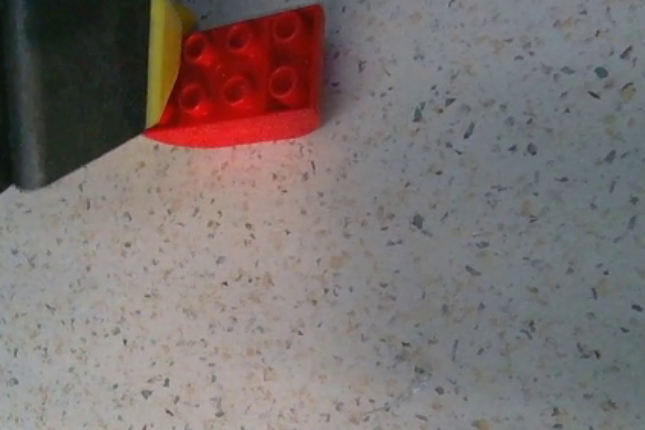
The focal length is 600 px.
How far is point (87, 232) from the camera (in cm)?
22.9
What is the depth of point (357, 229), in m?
0.177
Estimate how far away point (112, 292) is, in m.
0.220
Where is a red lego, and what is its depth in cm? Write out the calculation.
Position in the image: (247, 86)
Edges: (228, 26), (243, 143)
Apparent span = sqrt((243 - 228)^2 + (143 - 26)^2) = 118 px
Actual span ≈ 3.4 cm
Depth = focal length * actual span / apparent span = 600 * 3.4 / 118 = 17.3 cm
